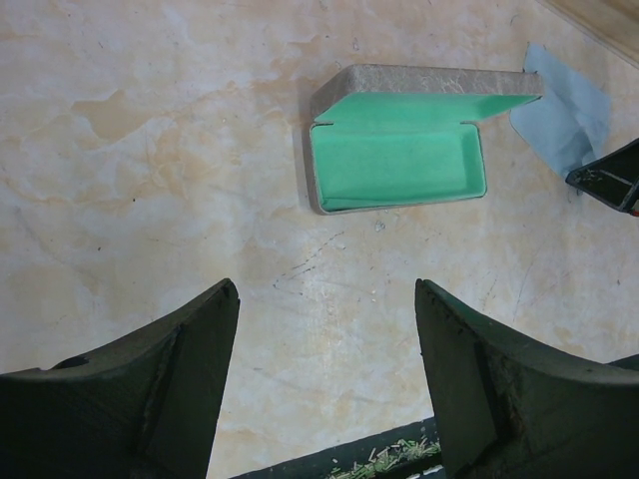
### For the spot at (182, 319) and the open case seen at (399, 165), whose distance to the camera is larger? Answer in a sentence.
The more distant is the open case seen at (399, 165).

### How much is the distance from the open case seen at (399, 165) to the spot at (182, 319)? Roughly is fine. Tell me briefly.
Close to 0.25 m.

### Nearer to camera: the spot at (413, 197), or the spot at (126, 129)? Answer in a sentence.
The spot at (126, 129) is closest.

